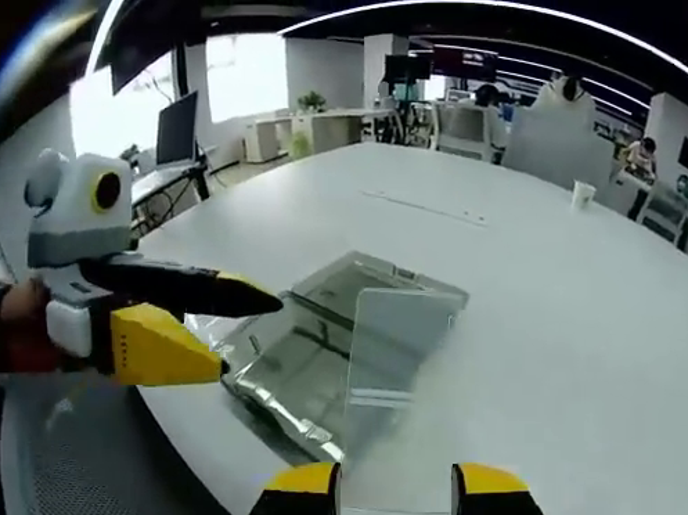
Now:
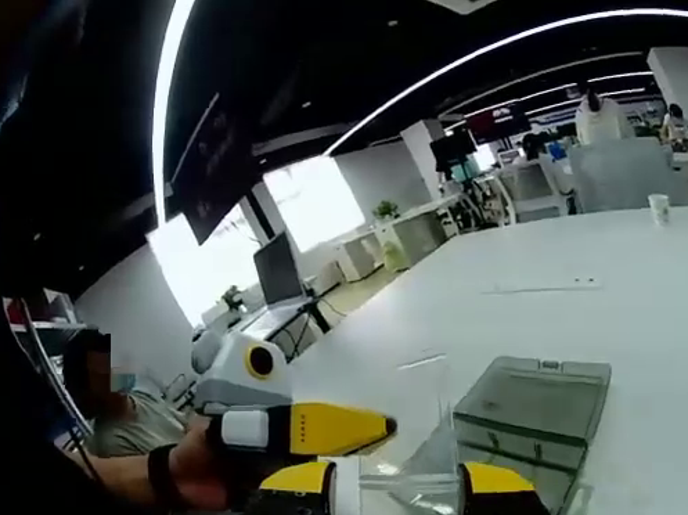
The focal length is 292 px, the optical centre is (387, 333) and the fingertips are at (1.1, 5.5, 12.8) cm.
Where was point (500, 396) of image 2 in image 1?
[342, 288]
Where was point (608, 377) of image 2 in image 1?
[462, 303]
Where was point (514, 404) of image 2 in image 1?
[354, 299]
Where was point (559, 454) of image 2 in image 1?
[389, 361]
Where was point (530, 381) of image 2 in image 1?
[379, 283]
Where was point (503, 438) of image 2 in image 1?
[334, 330]
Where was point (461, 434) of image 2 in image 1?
[293, 317]
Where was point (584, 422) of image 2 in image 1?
[425, 338]
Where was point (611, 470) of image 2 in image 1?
[440, 391]
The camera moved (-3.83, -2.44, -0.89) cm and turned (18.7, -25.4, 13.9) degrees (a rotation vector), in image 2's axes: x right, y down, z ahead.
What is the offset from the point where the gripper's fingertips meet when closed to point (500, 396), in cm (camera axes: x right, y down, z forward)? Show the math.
Same point in image 1: (342, 288)
Lens distortion: too large to triangulate
Estimated depth ~ 33.0 cm
Right of the camera ~ 13.7 cm
Down from the camera ~ 7.6 cm
Offset = (right, down, depth) - fingertips = (13.7, 7.6, 33.0) - (1.1, 5.5, 12.8) = (12.6, 2.1, 20.2) cm
Would closing now pinch that exact spot? no
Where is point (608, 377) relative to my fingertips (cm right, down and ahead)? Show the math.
Same point in image 1: (462, 303)
Lens distortion: too large to triangulate
Estimated depth ~ 25.7 cm
Right of the camera ~ 24.8 cm
Down from the camera ~ 4.9 cm
Offset = (right, down, depth) - fingertips = (24.8, 4.9, 25.7) - (1.1, 5.5, 12.8) = (23.7, -0.6, 12.9) cm
Would closing now pinch that exact spot? no
